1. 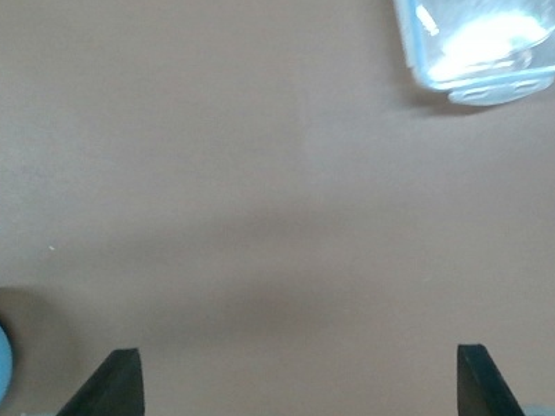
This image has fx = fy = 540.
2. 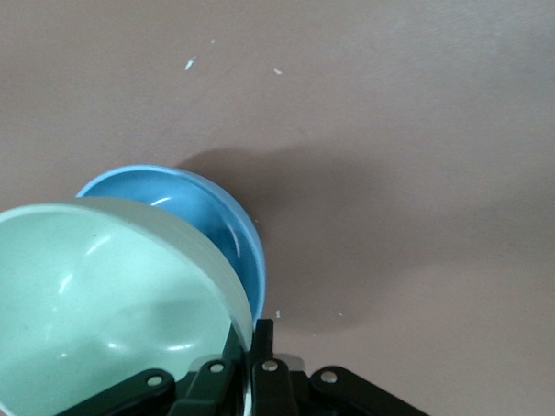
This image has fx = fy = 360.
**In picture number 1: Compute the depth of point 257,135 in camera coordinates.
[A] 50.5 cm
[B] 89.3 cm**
A

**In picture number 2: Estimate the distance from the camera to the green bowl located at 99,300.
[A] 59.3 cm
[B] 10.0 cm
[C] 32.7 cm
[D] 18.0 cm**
D

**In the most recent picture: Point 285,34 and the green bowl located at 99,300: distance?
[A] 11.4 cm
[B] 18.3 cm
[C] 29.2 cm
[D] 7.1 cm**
B

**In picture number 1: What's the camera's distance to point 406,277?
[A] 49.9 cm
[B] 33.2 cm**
A

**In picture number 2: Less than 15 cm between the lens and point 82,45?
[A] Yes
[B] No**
B

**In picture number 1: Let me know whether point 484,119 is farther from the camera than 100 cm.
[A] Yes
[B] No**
B

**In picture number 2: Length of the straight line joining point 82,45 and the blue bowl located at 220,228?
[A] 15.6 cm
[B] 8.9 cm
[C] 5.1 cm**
A

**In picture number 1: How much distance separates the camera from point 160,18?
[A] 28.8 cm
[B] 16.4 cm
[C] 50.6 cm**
C

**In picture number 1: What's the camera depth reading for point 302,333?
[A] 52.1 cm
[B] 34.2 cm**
A

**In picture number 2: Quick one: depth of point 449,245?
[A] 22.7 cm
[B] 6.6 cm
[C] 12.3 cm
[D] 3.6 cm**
A

